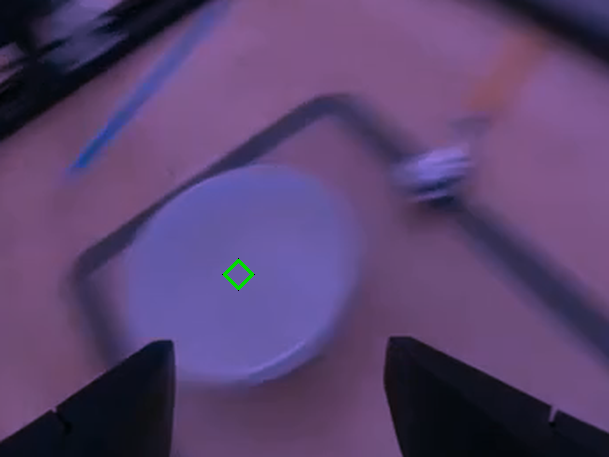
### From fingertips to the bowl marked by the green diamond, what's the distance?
Approximately 31.7 cm.

